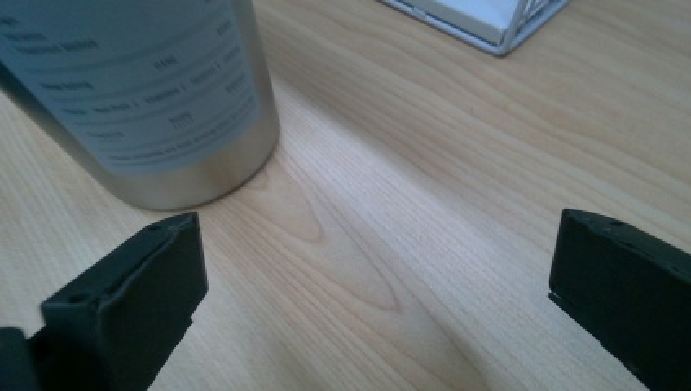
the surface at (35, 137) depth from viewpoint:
17.3 cm
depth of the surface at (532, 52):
20.0 cm
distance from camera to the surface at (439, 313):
12.6 cm
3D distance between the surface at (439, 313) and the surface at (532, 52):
16.2 cm
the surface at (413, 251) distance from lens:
13.9 cm
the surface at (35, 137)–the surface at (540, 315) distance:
23.8 cm
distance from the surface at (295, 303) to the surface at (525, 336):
8.1 cm
